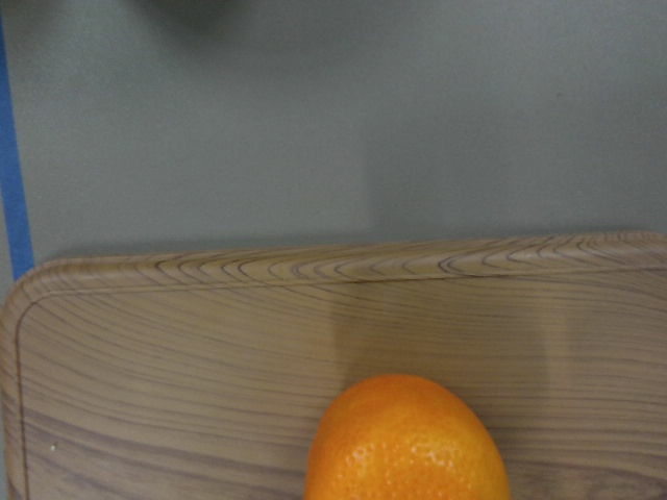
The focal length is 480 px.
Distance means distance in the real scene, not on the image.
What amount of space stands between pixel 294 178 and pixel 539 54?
116 mm

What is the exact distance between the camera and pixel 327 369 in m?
0.198

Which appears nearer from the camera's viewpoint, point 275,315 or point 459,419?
point 459,419

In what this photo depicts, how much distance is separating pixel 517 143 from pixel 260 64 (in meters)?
0.115

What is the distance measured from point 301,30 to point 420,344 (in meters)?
0.141

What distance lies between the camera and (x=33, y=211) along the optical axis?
211mm

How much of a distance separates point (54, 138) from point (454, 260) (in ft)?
0.588

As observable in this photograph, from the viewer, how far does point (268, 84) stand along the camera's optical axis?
0.681 ft

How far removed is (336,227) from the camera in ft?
0.681

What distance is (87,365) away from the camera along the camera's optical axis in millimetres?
200

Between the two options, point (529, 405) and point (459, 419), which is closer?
point (459, 419)

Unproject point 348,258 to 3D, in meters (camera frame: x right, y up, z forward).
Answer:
(0.006, -0.002, 0.199)

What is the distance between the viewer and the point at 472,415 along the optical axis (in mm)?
167

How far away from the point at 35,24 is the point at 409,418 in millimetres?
223

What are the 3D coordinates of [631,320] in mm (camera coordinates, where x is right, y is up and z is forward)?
(120, -27, 196)

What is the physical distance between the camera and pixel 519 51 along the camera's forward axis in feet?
0.672

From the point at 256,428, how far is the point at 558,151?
0.171 m

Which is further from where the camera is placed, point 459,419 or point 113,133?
point 113,133

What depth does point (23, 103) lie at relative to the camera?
210 mm

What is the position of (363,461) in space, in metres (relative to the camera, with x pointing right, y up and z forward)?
(0.009, -0.065, 0.151)

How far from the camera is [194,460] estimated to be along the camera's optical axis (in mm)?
200
